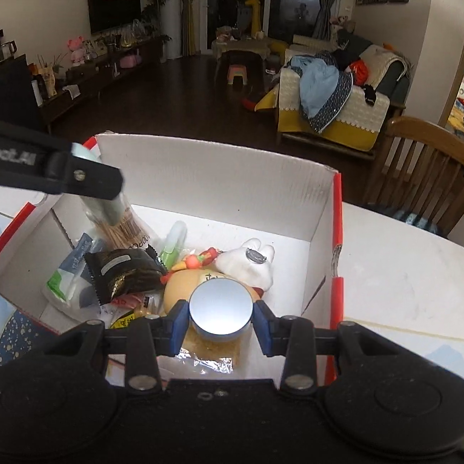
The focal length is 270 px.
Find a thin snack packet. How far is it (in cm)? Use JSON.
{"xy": [119, 273], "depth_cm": 21.2}
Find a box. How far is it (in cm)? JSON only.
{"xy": [230, 193], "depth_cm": 29.3}
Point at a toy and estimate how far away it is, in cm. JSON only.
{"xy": [74, 44], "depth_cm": 198.8}
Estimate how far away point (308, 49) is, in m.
2.93
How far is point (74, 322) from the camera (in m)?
0.24
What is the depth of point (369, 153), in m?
1.57
